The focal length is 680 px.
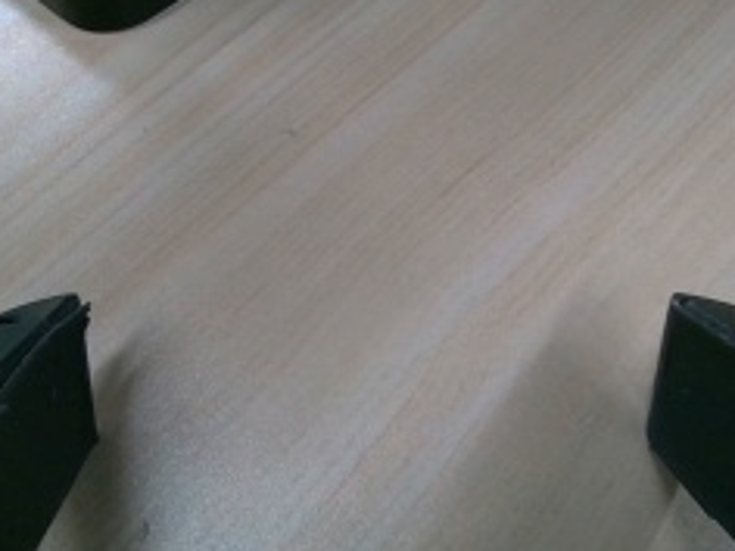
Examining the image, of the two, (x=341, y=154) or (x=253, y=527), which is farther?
(x=341, y=154)

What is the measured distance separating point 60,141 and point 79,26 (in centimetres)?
3.0

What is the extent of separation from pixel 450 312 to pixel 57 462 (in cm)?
6.4

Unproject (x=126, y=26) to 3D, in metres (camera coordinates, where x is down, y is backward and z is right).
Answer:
(-0.052, -0.138, -0.051)

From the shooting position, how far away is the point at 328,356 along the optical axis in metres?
0.11

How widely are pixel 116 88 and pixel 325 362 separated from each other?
7.1 centimetres

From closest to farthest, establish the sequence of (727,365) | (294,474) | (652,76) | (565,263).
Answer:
(727,365) → (294,474) → (565,263) → (652,76)

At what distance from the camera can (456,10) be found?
5.89 inches

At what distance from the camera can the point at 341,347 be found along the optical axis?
4.30 inches

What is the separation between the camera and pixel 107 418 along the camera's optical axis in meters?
0.10

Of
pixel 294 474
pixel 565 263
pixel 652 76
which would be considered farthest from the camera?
pixel 652 76

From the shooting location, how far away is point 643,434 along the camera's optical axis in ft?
0.35

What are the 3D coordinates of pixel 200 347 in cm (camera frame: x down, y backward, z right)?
(1.2, -10.7, -2.7)

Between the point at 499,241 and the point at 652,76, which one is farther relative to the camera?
the point at 652,76

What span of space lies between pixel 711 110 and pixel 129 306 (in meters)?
0.12

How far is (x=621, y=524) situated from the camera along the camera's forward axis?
10.0 cm

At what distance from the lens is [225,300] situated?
0.11m

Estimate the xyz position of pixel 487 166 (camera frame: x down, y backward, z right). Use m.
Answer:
(-0.020, -0.129, 0.022)

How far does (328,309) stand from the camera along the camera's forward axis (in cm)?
11.2

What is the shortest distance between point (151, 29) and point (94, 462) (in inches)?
3.57

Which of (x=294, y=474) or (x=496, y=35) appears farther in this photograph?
(x=496, y=35)

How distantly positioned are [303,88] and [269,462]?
0.07 meters

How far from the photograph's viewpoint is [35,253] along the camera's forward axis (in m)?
0.11
